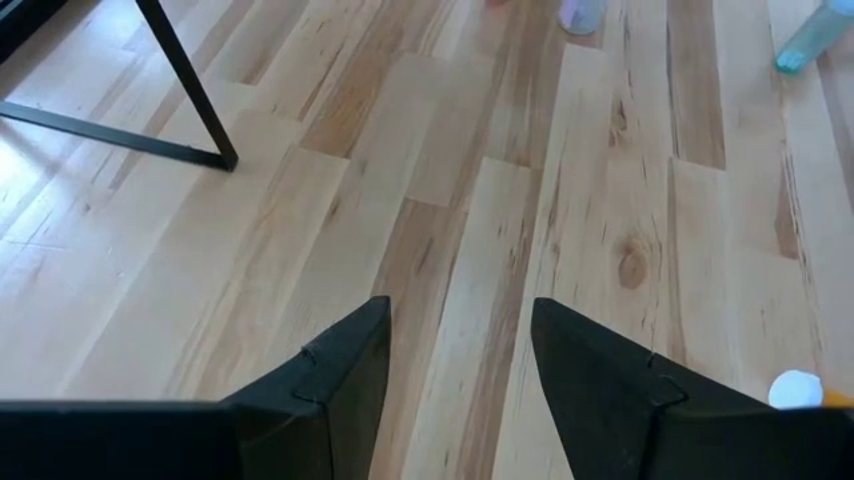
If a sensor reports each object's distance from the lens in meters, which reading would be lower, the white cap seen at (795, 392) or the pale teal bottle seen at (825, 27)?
the white cap
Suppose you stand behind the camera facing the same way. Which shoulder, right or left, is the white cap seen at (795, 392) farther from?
left
